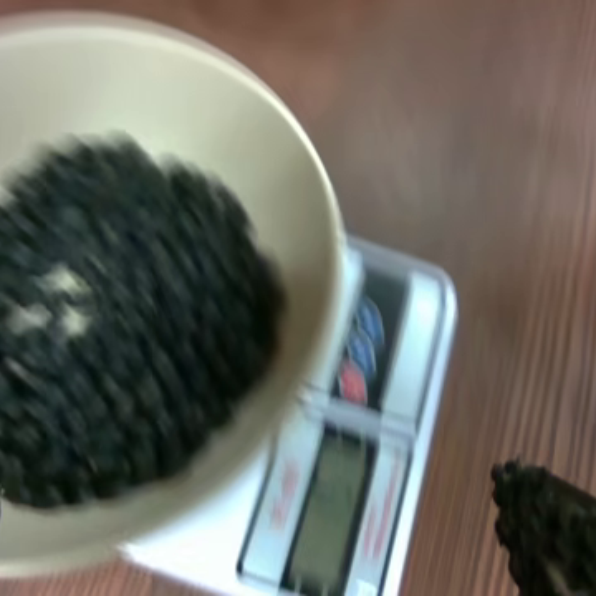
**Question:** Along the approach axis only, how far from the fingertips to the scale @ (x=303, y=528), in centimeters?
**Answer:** Still 7.5 centimeters.

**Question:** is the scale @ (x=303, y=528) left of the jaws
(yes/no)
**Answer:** No

